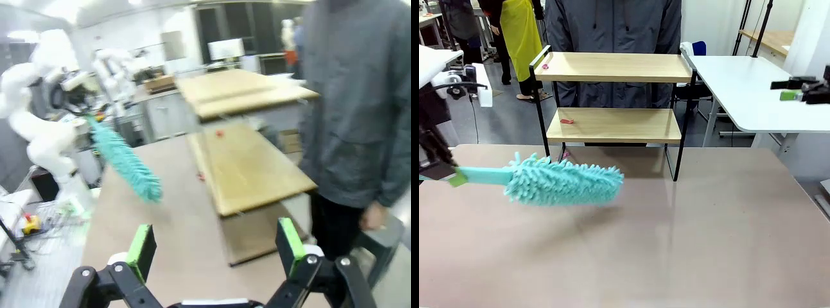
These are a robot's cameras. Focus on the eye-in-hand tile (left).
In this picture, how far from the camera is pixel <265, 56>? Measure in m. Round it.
5.94
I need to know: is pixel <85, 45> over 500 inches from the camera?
no
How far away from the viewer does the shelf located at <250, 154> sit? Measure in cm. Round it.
57
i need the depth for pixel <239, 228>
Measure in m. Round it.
0.58
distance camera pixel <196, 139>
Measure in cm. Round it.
71
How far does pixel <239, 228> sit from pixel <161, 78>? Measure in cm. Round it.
228
